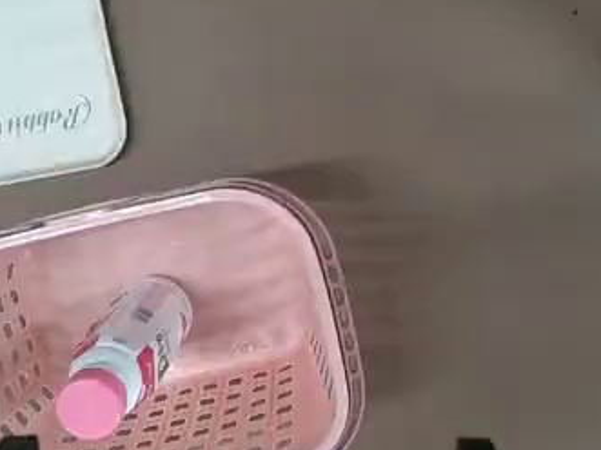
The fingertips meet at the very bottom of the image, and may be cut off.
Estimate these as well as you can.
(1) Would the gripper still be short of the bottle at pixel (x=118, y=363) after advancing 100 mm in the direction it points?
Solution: yes
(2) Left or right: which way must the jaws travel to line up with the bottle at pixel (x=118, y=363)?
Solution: left
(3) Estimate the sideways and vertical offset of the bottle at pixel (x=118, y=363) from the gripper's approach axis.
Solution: left 102 mm / down 72 mm
